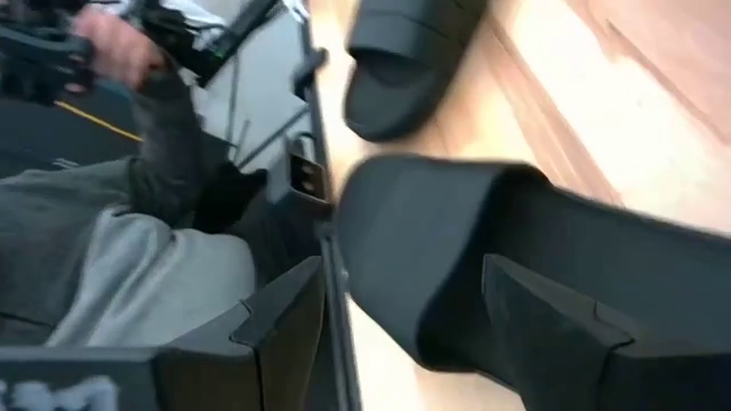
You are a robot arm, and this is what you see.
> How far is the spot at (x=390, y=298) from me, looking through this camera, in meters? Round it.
The camera is 0.17 m from the spot at (x=390, y=298).
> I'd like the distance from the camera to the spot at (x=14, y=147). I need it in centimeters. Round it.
143 cm from the camera.
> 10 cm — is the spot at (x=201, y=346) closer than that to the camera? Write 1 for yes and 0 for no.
1
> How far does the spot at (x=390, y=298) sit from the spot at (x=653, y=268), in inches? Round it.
It's about 4 in.
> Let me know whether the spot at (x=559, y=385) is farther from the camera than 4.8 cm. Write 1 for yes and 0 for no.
1
